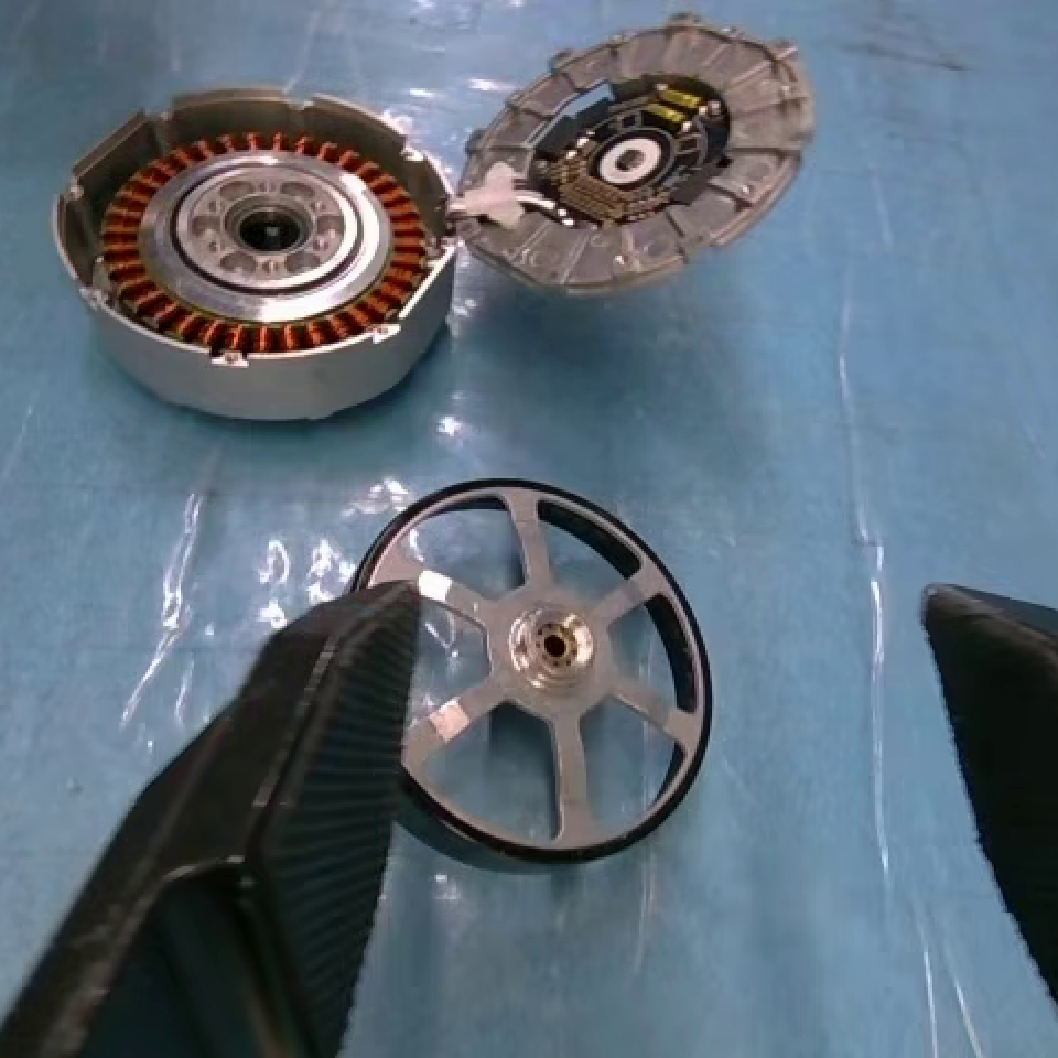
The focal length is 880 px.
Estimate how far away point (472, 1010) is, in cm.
17.2
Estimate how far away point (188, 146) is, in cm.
22.7
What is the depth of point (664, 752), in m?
0.204
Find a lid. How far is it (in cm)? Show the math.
Position in the image: (657, 142)
Edges: (474, 210), (812, 100)
Size in the image = √((812 − 474)² + (210 − 100)²) = 355 px
Physical size ≈ 8.6 cm
Distance from the camera = focal length × physical size ÷ size in the image = 880 × 8.6 ÷ 355 = 21.3 cm
